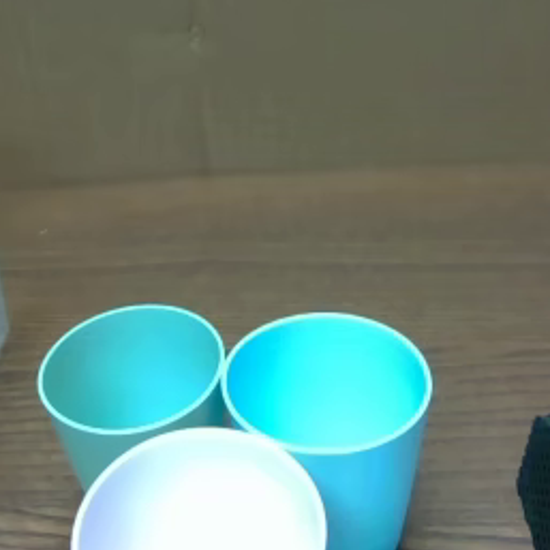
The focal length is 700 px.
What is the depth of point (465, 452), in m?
0.32
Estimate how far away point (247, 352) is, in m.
0.28
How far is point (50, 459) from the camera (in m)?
0.35
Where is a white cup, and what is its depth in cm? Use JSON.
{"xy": [200, 514], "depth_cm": 22.3}
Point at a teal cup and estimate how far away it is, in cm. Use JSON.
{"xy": [328, 386], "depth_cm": 29.6}
